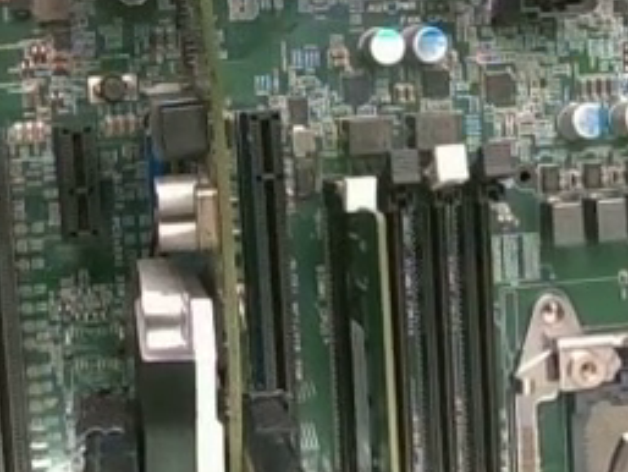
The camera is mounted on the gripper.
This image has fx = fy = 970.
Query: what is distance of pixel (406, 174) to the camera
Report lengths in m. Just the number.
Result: 0.210
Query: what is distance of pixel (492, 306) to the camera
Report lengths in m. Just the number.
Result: 0.235
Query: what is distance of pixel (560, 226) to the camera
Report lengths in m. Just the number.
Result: 0.234
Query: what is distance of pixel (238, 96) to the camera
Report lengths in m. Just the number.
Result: 0.216
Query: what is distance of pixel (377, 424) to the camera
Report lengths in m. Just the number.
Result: 0.231
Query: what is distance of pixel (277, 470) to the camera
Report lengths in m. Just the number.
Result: 0.122
